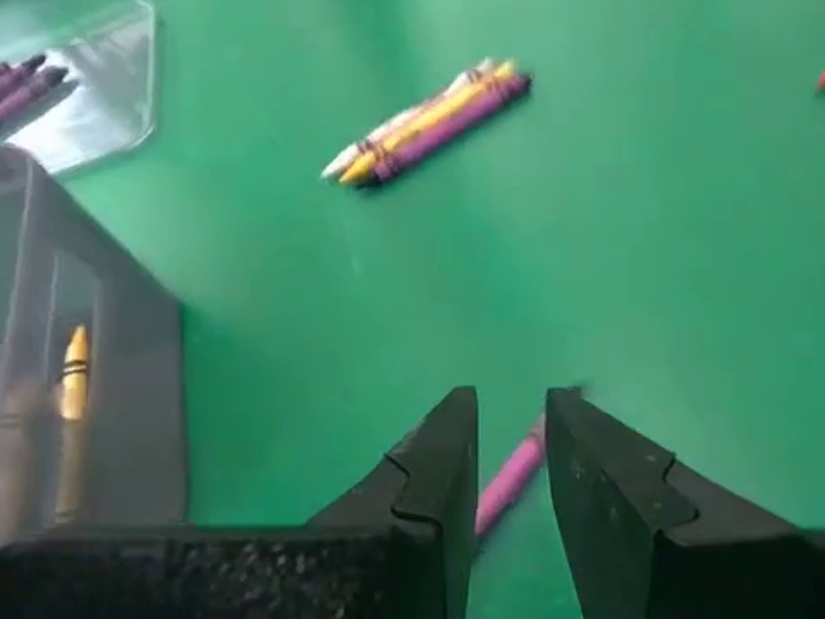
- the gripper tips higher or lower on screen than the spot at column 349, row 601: higher
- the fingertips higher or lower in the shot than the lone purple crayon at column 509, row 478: higher
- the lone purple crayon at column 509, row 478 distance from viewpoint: 17 cm
